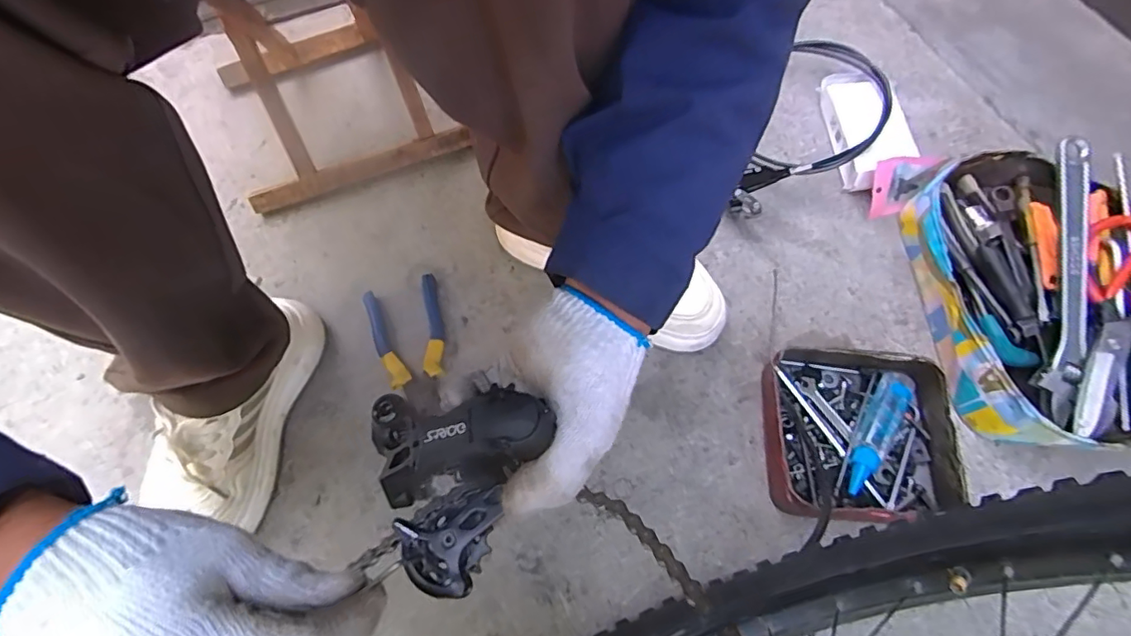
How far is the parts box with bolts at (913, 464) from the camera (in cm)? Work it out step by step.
Edges: (764, 438), (957, 438)
Real size ≈ 18.9 cm
Apparent size = 957 − 764 = 193 px
Focal length ≈ 550 px
Distance = focal length × real size ÷ apparent size = 550 × 18.9 ÷ 193 = 53.9 cm
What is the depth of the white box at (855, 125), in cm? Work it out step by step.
Edges: (835, 74), (867, 190)
Real size ≈ 14.9 cm
Apparent size = √((867 − 835)² + (190 − 74)²) = 120 px
Distance = focal length × real size ÷ apparent size = 550 × 14.9 ÷ 120 = 68.3 cm
